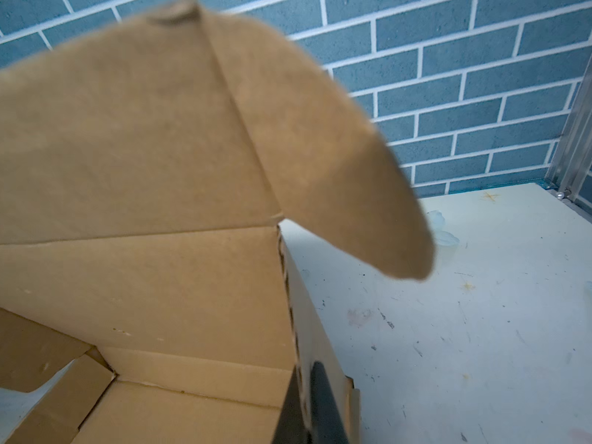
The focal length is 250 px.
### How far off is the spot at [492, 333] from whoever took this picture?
About 23.9 centimetres.

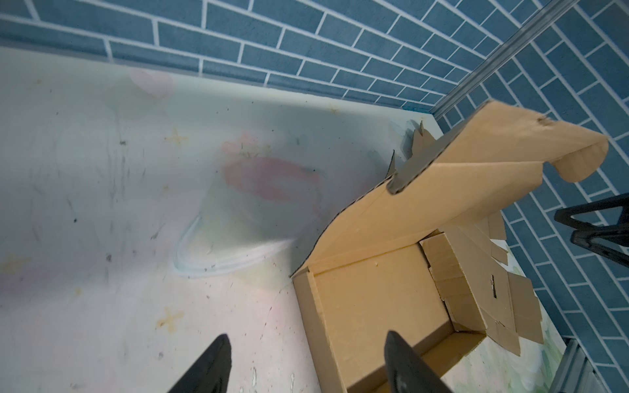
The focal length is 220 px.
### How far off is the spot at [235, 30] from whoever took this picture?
About 35.8 centimetres.

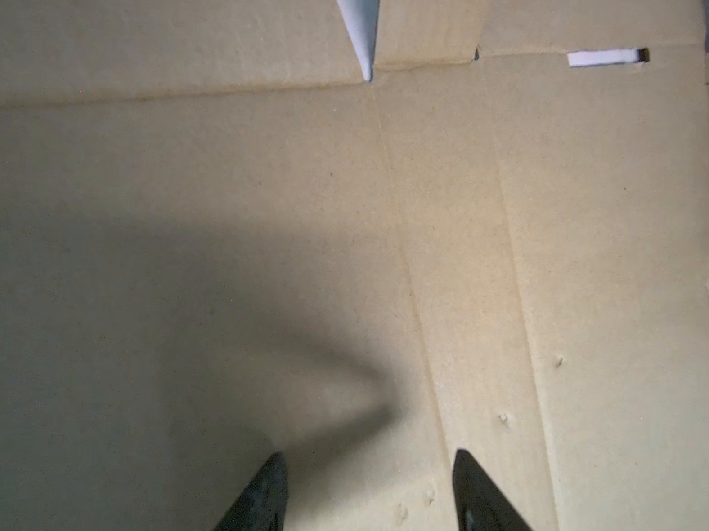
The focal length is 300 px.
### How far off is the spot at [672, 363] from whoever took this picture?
About 16.3 centimetres.

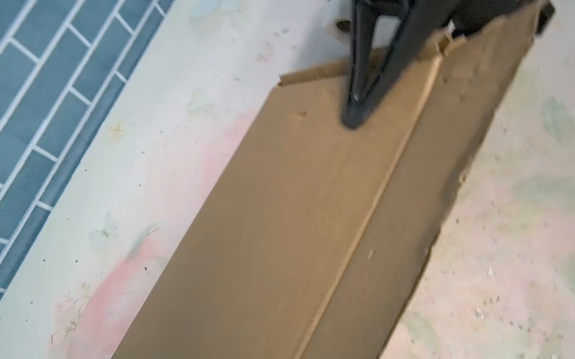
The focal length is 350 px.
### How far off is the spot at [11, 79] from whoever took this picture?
About 45.8 centimetres.

